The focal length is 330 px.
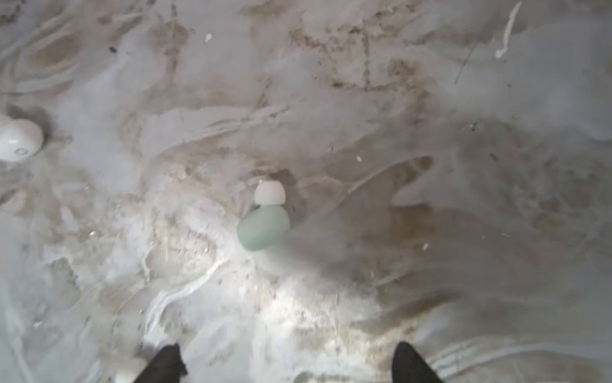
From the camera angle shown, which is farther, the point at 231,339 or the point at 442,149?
the point at 231,339

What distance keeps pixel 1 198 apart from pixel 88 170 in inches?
2.09

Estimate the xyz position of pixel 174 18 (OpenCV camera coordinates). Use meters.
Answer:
(-0.055, -0.067, 0.129)

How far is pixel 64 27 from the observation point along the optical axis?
0.136 meters

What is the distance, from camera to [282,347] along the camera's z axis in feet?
0.473

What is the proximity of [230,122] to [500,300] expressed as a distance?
12.3 centimetres

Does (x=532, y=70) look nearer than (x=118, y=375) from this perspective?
Yes

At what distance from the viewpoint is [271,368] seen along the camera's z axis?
0.480 ft

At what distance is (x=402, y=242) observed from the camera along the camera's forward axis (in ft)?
0.429

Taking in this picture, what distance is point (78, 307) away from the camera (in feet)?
0.513

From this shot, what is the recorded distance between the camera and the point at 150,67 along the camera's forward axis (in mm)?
134

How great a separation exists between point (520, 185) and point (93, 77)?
17.8 centimetres

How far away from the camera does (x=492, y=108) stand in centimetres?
11.9

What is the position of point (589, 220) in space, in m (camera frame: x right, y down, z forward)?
(0.099, 0.009, 0.121)

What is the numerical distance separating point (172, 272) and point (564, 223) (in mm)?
156

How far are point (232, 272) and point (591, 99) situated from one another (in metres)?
0.146

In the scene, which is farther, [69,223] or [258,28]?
[69,223]

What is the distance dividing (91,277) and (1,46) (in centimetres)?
11.0

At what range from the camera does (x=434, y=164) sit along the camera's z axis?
0.125m

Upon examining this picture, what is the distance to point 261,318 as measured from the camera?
14.4cm

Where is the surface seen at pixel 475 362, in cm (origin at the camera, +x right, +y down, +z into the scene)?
(6.5, 6.2, 13.4)
